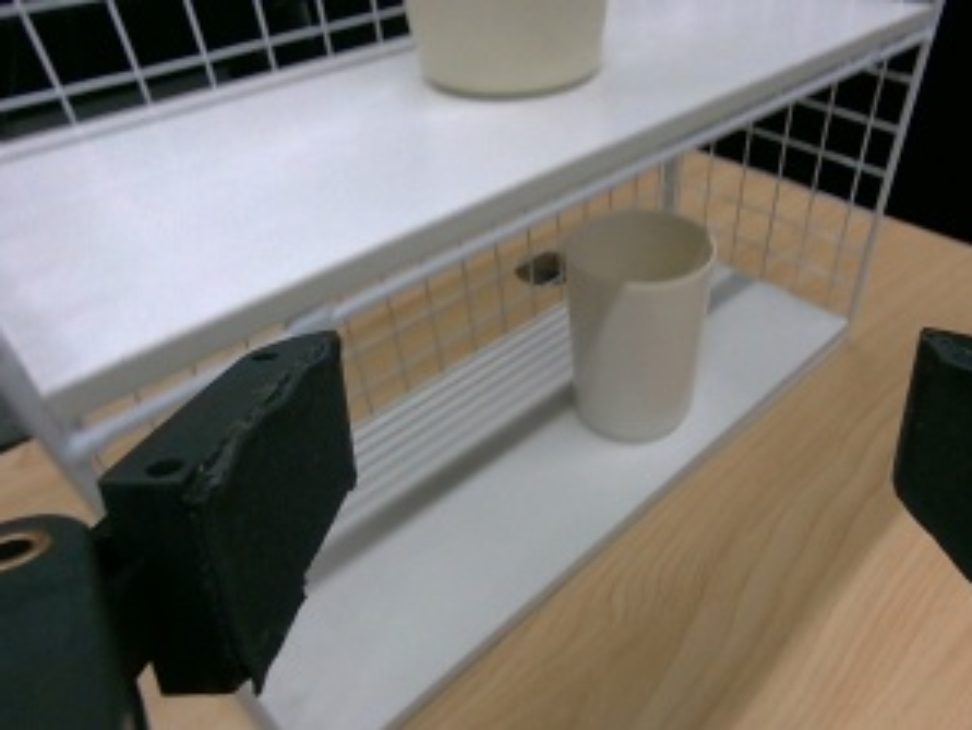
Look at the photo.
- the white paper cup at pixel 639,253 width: 6.3cm
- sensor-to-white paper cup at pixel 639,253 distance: 37.3cm
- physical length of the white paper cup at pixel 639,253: 11.9cm
